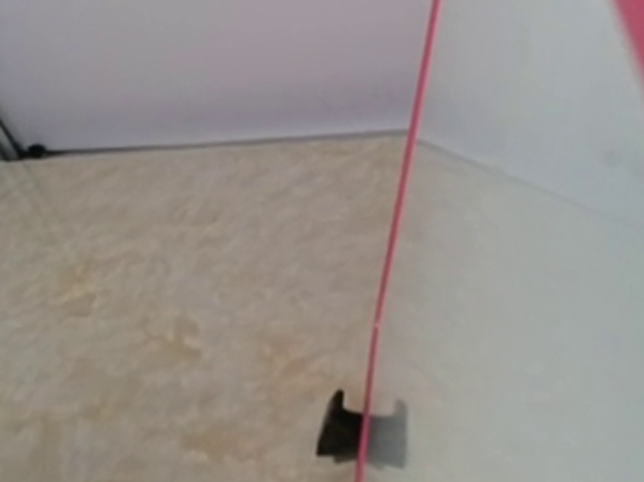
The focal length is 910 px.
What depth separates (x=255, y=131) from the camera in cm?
73.8

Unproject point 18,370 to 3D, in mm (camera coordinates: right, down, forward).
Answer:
(-181, 77, 526)

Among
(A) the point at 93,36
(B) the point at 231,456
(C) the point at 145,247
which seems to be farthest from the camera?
(A) the point at 93,36

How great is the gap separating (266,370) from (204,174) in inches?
8.97

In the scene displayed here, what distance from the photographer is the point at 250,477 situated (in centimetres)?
39.4

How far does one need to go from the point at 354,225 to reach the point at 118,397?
0.534ft

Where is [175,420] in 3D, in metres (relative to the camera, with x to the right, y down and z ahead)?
(-0.072, 0.088, 0.442)

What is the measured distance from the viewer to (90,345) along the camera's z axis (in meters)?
0.520

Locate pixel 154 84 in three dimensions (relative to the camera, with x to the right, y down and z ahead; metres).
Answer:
(-0.142, -0.132, 0.759)

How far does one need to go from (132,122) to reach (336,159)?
28.6 centimetres

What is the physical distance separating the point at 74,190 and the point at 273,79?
0.178 meters

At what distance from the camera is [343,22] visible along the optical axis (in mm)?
627

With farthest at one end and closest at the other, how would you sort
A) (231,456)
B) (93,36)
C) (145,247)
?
(93,36)
(145,247)
(231,456)

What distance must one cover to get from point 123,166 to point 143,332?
0.725 feet

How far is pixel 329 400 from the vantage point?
0.416m

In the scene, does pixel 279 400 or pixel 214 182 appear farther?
pixel 214 182

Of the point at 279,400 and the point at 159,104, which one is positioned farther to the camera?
the point at 159,104

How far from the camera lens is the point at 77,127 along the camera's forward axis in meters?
0.850

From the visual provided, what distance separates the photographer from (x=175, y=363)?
1.569 feet

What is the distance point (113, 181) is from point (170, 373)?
0.831ft

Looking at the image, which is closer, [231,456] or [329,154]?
[231,456]

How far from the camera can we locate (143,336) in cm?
50.8

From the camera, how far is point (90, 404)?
47.7 centimetres
